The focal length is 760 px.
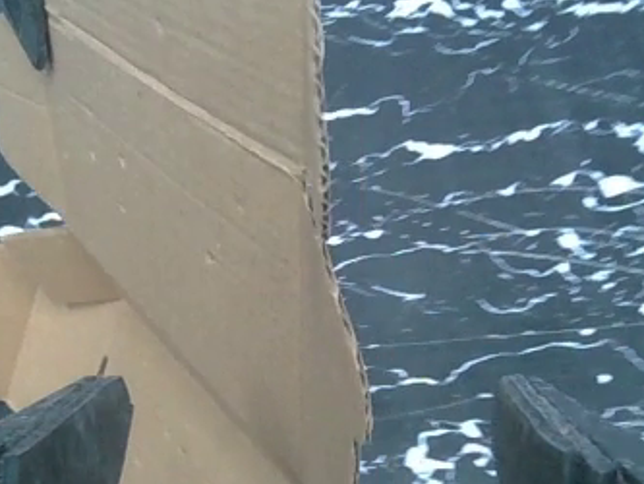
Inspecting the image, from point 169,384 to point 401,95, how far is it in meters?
0.267

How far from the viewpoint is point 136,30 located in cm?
19.4

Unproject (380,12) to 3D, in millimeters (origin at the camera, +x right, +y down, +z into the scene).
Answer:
(40, -154, 528)

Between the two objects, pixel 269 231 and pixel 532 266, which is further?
pixel 532 266

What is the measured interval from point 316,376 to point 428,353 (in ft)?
0.778

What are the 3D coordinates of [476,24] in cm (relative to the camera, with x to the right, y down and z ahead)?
(10.3, -14.4, 51.6)

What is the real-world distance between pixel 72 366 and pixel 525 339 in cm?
22.6

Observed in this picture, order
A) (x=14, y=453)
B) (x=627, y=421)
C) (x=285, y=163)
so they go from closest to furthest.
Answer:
1. (x=14, y=453)
2. (x=285, y=163)
3. (x=627, y=421)

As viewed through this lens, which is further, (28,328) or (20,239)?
(28,328)

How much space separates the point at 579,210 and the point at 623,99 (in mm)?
90

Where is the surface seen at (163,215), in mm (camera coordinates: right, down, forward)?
(-45, -7, 219)

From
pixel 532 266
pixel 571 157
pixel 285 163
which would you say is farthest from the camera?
pixel 571 157

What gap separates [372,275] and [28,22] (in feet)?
0.736

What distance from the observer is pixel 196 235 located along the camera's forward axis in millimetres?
202

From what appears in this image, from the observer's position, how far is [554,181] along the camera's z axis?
1.455 ft

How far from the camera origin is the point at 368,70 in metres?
0.501

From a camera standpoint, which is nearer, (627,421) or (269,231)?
(269,231)

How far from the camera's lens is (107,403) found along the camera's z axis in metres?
0.138

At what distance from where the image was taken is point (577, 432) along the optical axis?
11.2 cm

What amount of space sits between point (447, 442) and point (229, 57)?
0.260 meters

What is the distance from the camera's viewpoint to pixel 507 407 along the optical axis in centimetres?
13.8

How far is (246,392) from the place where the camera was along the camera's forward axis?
8.24 inches

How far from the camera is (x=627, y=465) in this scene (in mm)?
93
